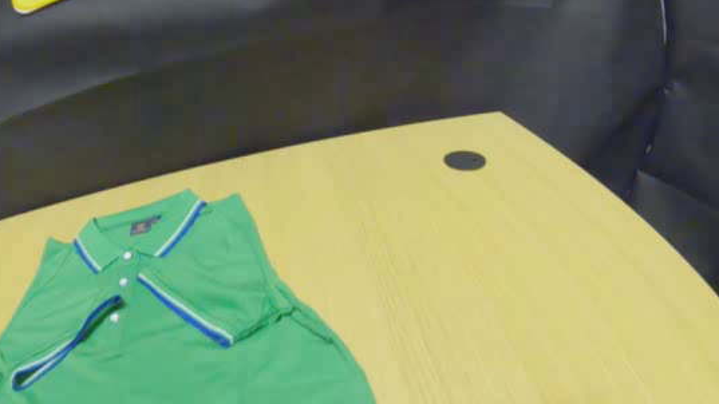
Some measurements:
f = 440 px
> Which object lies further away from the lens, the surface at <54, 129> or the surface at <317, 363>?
The surface at <54, 129>.
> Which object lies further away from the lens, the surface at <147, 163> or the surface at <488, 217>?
The surface at <147, 163>.
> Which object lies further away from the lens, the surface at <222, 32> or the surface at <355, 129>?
The surface at <355, 129>.
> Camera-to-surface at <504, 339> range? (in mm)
301 millimetres.
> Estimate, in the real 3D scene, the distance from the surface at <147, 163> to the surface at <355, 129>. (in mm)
316 millimetres.
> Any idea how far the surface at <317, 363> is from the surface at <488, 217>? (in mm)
246 millimetres.
